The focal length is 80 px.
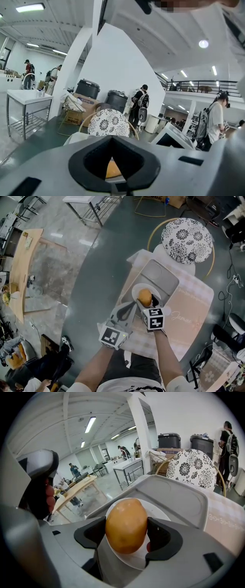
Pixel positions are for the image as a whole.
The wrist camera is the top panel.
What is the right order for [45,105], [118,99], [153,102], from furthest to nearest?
[153,102], [118,99], [45,105]

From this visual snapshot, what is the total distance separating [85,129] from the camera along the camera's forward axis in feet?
4.49

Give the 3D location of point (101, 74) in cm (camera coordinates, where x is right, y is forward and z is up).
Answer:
(-68.2, 235.5, 79.1)

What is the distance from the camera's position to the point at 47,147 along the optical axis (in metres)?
0.54

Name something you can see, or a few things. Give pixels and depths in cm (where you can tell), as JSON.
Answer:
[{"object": "food", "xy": [113, 170]}, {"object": "black-and-white floral cushion", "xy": [109, 122], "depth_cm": 67.8}]

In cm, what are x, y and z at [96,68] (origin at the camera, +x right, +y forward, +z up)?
(-81.8, 228.3, 96.9)

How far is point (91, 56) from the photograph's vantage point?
7.160 feet

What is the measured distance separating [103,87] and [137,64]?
5.303 feet

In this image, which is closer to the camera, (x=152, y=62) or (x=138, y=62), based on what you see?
(x=138, y=62)

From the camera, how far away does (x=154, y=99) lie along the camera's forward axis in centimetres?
340.3

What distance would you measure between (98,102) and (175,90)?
583.7cm

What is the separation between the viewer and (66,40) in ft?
7.26

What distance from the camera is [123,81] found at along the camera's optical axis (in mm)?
2692

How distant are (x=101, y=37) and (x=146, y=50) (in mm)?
5047

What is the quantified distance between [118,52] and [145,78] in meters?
1.49

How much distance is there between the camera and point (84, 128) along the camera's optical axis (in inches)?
55.53

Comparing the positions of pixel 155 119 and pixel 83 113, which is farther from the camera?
pixel 155 119

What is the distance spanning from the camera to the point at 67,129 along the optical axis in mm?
1088
